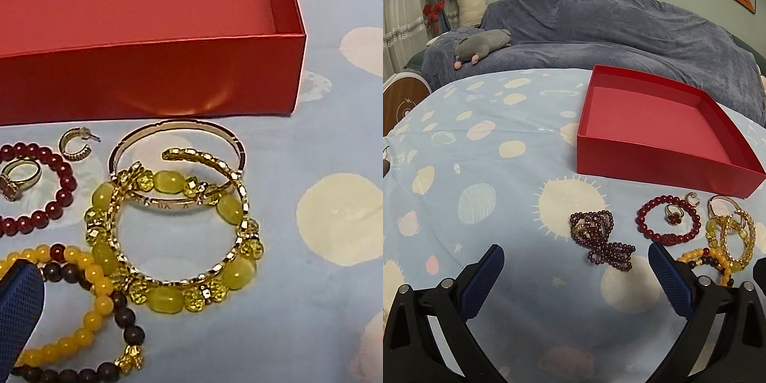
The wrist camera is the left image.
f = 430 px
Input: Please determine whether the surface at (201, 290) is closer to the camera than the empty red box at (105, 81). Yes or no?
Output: yes
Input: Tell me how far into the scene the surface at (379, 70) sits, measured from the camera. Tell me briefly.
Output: 221 millimeters, roughly.
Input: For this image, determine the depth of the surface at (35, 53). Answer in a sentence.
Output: The camera is 174 millimeters from the surface at (35, 53).
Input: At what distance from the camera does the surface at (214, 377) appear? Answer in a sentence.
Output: It's about 148 millimeters away.
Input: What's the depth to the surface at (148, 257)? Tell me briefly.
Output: Around 176 millimeters.
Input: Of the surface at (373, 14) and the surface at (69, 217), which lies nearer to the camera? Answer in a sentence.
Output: It looks like the surface at (69, 217) is nearer.
